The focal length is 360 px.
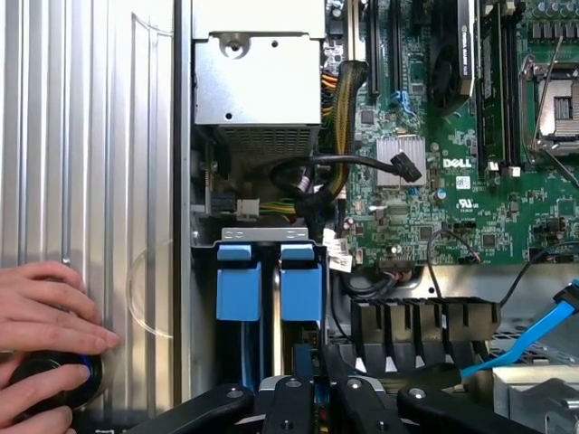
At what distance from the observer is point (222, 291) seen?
0.599 feet

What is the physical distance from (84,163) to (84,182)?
0.062 feet

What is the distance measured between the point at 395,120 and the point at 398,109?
11 millimetres

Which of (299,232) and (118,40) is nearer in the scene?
(299,232)

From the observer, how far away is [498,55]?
0.993 ft

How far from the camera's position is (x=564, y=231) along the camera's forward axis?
31.6 cm

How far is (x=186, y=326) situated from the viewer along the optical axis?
16.9cm

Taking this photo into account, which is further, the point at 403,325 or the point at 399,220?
the point at 399,220

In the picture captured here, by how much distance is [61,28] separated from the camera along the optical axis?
35.3 centimetres

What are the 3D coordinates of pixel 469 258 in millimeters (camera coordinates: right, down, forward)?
(160, 33, 314)

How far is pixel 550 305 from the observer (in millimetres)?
343

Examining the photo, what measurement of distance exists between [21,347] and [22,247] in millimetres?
127

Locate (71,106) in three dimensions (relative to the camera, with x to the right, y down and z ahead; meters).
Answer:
(-0.216, -0.115, 0.351)

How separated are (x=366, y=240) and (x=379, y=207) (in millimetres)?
33

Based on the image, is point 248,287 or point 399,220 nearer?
point 248,287

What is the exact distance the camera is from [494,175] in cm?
32.9

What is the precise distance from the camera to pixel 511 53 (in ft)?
1.07

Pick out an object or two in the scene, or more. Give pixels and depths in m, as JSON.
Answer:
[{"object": "disk", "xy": [301, 287], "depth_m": 0.185}, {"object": "black round knob", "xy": [71, 395], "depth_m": 0.295}, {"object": "drive cage", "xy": [271, 237], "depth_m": 0.185}, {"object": "ribbed metal panel", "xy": [90, 181], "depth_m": 0.348}]
